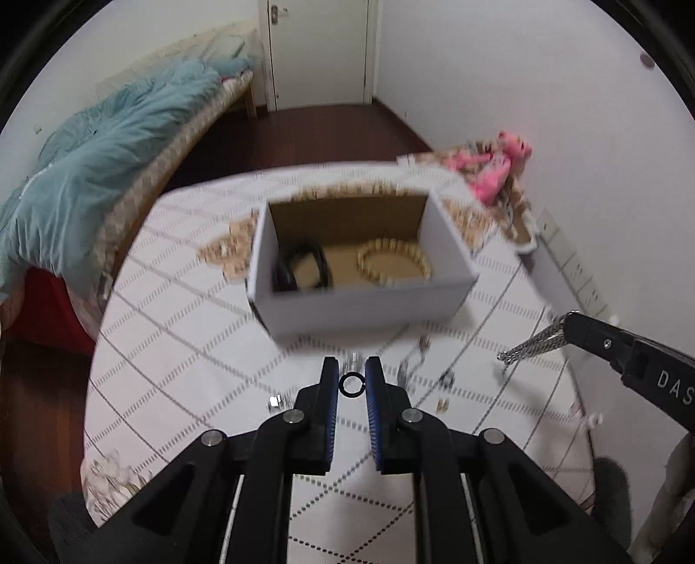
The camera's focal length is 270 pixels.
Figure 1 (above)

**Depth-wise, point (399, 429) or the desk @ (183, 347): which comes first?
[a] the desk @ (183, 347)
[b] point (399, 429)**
[b]

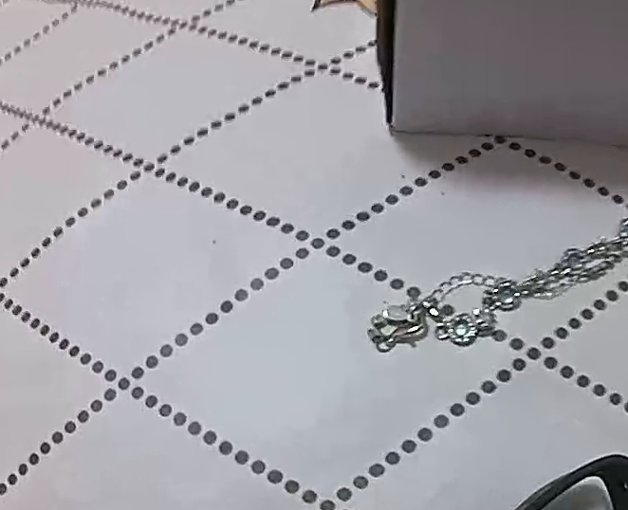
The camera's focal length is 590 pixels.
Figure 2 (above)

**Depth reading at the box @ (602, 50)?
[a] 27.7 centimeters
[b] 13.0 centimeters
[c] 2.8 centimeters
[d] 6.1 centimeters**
[b]

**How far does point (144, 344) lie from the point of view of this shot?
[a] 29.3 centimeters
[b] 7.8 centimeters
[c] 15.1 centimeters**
[c]

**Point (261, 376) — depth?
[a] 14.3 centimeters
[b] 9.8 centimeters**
[a]

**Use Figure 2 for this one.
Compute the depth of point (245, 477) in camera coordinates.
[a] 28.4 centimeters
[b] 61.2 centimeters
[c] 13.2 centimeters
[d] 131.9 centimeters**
[c]

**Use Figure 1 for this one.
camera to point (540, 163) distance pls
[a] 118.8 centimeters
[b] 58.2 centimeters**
[b]

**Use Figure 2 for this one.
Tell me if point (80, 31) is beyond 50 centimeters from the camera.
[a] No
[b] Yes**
[a]

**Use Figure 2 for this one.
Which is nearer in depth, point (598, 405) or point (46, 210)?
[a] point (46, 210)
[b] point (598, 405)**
[b]

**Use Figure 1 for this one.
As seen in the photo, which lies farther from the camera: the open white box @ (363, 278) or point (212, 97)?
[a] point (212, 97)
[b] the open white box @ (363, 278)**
[a]

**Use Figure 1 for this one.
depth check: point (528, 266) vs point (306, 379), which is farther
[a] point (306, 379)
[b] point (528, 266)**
[b]

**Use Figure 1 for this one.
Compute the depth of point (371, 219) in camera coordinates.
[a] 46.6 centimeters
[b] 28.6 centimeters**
[b]

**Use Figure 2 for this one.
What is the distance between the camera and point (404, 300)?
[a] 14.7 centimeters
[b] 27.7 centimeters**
[a]

